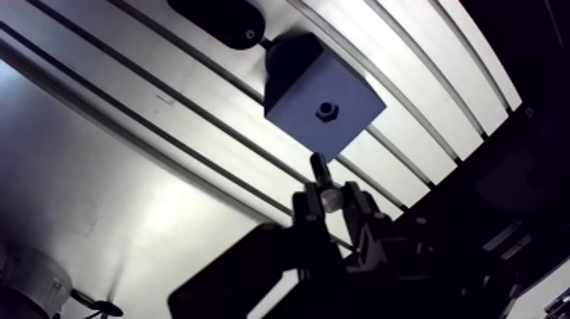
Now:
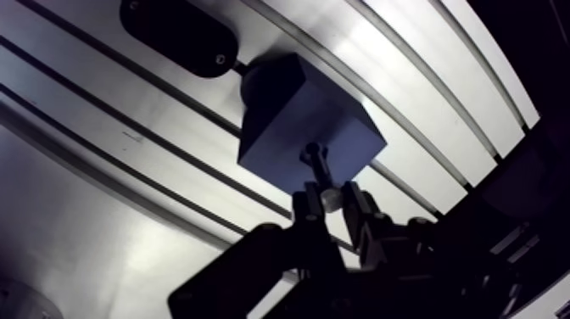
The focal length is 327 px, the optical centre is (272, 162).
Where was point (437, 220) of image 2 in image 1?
[429, 189]
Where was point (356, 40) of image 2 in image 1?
[362, 25]
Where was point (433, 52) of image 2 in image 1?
[426, 38]
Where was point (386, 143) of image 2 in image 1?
[385, 106]
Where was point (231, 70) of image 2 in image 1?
[257, 45]
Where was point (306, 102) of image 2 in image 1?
[323, 67]
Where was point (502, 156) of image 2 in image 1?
[488, 134]
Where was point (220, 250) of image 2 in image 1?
[234, 209]
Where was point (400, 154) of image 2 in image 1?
[395, 123]
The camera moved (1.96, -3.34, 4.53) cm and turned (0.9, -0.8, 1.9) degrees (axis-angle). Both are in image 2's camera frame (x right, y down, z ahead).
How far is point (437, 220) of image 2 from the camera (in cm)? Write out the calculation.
Same point in image 1: (429, 189)
Lens distortion: too large to triangulate
Depth ≈ 35.6 cm
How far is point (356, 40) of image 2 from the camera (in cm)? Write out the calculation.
Same point in image 1: (362, 25)
Lens distortion: too large to triangulate
Depth ≈ 24.2 cm
